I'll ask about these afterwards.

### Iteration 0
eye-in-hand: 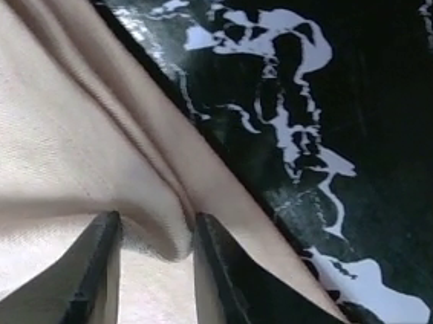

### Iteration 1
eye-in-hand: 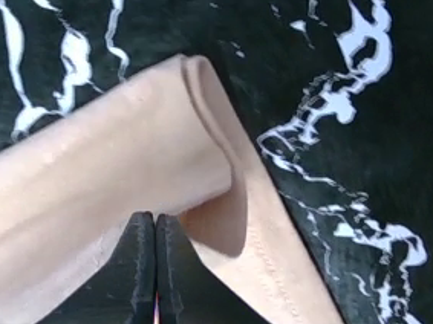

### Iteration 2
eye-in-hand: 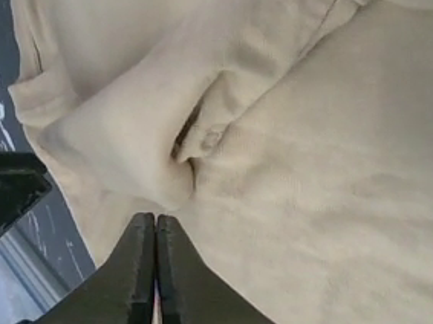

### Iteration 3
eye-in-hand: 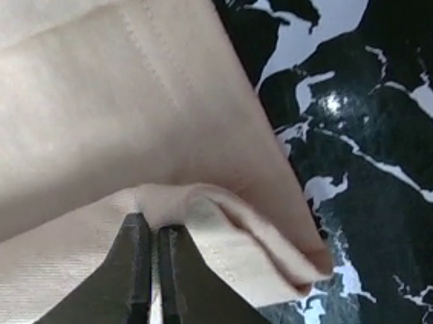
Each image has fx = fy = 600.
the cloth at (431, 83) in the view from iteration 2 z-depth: 147 mm
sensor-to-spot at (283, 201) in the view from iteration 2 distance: 210 mm
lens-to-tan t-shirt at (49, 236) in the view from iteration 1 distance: 236 mm
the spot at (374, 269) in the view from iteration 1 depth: 223 mm
